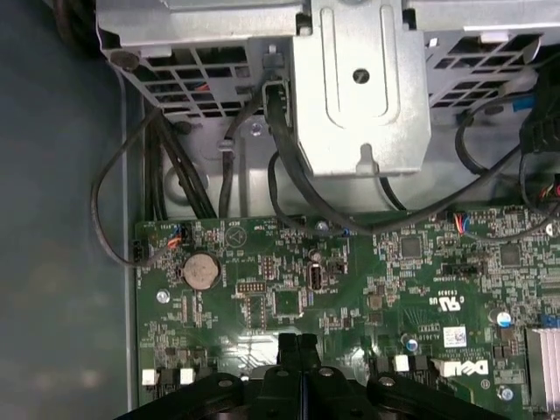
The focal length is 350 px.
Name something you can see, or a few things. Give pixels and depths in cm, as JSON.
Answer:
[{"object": "coin battery", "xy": [199, 270], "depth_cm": 19.7}, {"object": "grey metal drive cage", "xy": [359, 87], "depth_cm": 12.5}]

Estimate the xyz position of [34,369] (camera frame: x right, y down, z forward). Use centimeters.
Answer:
(-8.7, 5.6, 12.3)

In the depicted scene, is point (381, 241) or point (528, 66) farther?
point (381, 241)

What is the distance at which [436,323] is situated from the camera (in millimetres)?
200

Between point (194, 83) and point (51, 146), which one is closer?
point (51, 146)

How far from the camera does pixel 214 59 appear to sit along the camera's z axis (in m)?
0.144

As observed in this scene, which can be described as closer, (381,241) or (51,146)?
(51,146)

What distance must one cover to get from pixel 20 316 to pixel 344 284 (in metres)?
0.152

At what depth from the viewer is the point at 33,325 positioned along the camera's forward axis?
0.406 feet

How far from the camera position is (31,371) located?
0.122m

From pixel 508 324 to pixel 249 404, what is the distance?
0.532 feet

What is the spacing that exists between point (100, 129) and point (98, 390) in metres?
0.128

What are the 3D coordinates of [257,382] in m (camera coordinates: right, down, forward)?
(-0.007, 0.056, 0.114)

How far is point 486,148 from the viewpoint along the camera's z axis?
8.64 inches

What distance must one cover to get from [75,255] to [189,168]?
3.37 inches

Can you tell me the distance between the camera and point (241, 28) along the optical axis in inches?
5.09

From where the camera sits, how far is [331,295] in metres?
0.202

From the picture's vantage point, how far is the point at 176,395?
0.100 m
